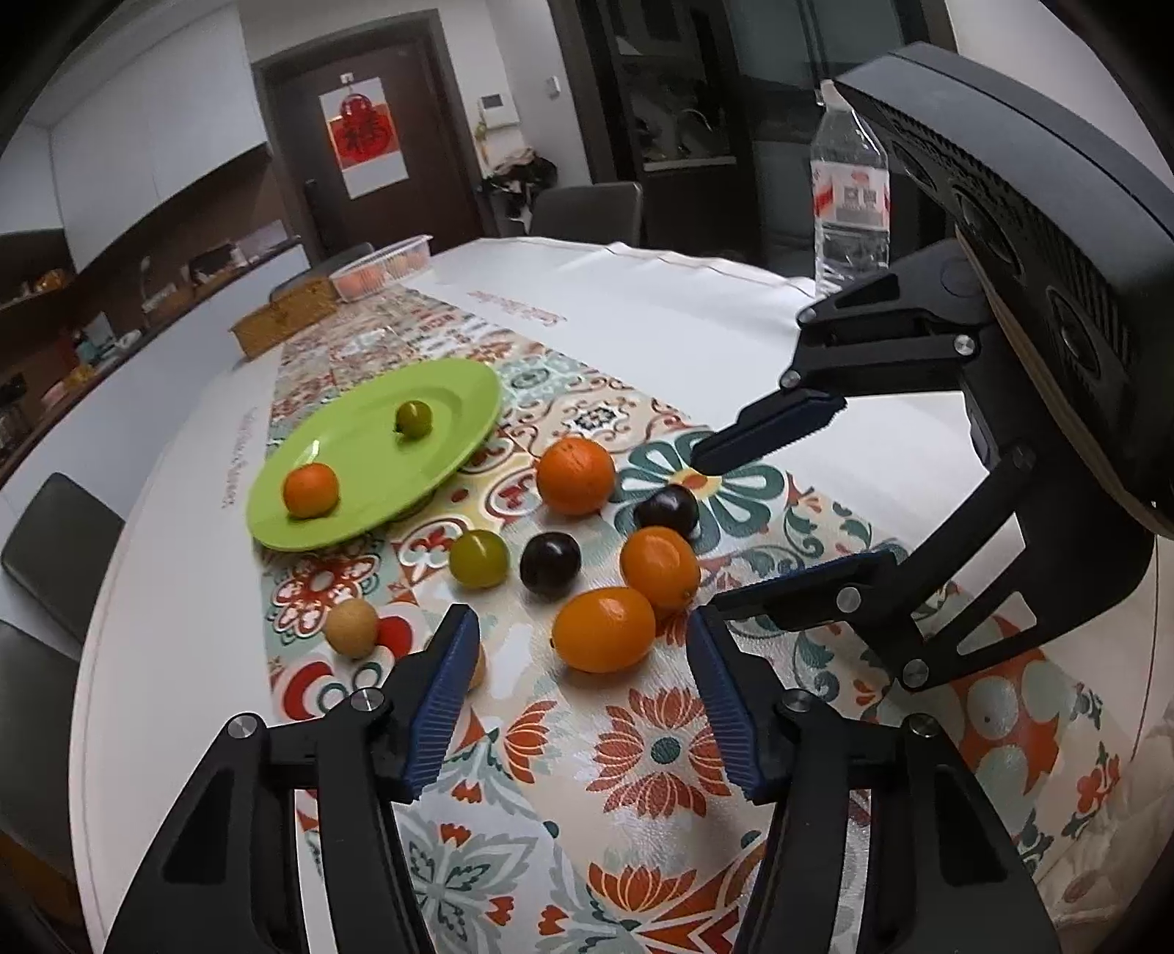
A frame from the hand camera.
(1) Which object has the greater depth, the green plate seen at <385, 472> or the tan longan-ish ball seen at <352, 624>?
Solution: The green plate.
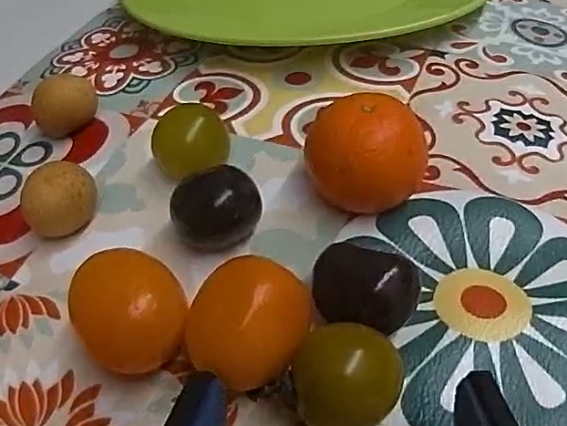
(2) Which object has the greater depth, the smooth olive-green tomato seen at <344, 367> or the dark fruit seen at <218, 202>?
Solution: The dark fruit.
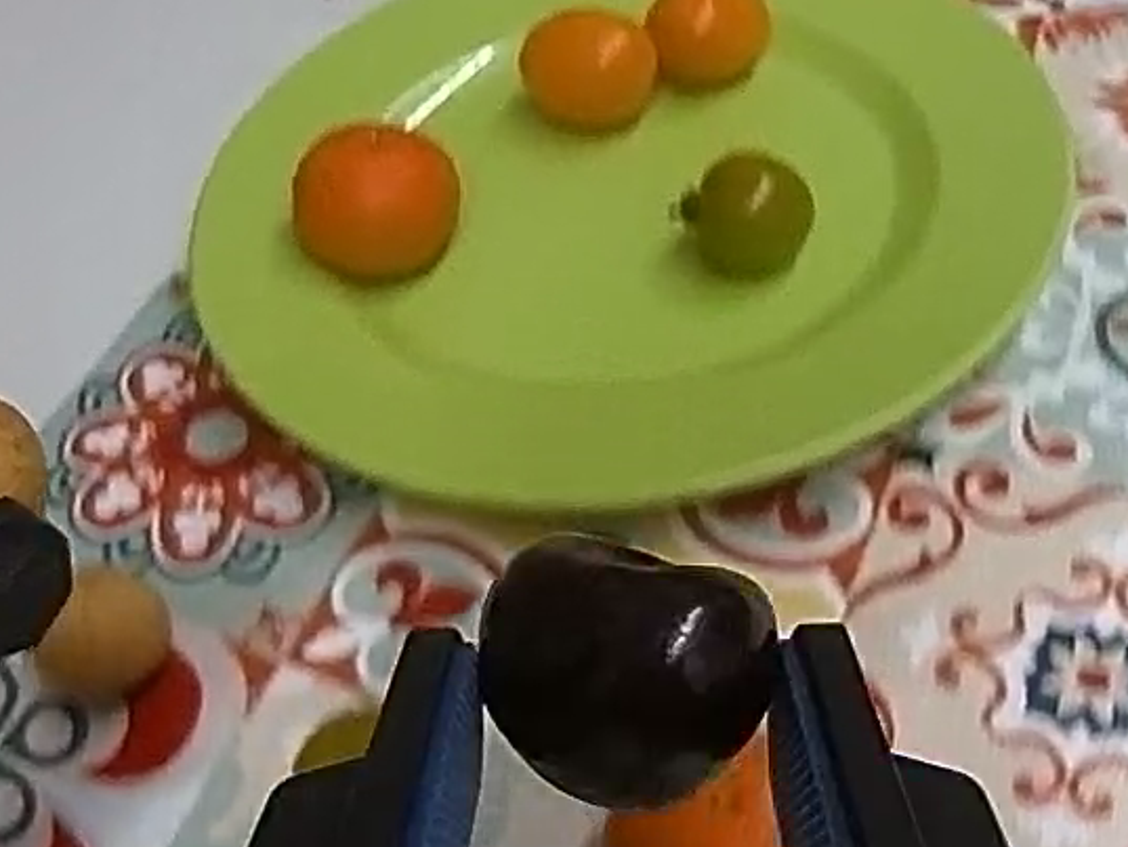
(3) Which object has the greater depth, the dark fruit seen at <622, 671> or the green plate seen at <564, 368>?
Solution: The green plate.
